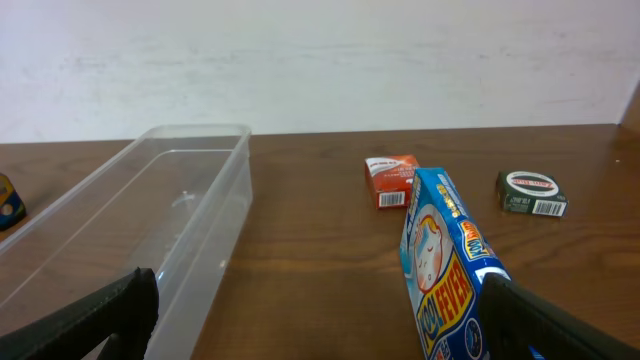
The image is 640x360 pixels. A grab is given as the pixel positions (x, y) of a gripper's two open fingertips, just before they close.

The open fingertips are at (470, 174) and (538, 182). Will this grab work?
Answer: No

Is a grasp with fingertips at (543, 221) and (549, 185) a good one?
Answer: Yes

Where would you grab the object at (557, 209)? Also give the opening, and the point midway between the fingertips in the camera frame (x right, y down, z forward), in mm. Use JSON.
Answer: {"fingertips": [[495, 182], [560, 219]], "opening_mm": 90, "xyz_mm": [260, 26, 402]}

